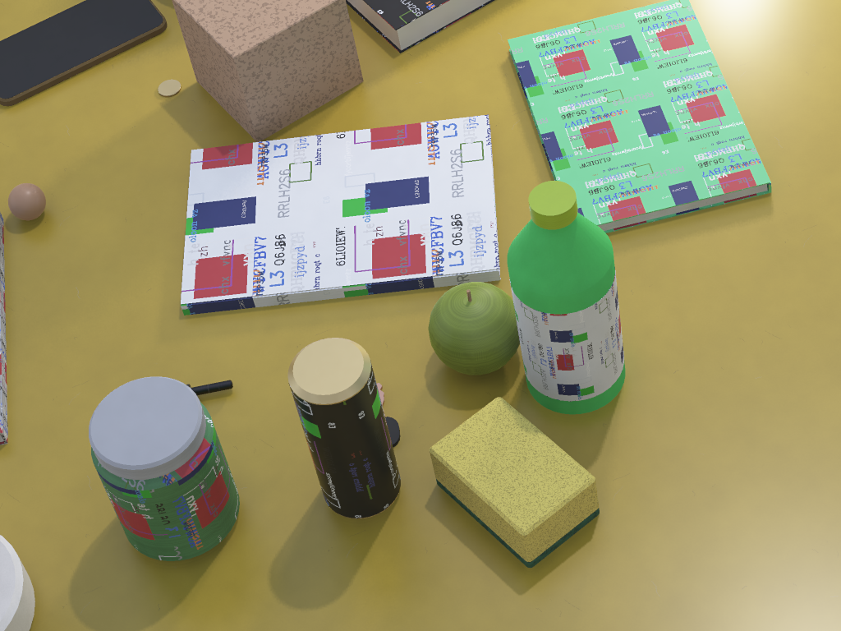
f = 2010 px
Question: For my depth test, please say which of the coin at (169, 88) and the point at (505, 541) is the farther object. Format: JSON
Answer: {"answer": "coin at (169, 88)"}

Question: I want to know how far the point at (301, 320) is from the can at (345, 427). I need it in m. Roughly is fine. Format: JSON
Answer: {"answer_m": 0.2}

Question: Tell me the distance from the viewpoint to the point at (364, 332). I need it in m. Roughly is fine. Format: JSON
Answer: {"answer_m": 1.4}

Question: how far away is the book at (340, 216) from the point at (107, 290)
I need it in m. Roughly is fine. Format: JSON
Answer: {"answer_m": 0.2}

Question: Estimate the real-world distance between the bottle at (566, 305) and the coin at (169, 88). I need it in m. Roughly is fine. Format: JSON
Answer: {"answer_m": 0.5}

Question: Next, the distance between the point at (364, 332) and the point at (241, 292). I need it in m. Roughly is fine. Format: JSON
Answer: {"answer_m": 0.1}

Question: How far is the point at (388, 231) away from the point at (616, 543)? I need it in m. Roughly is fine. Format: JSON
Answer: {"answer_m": 0.3}

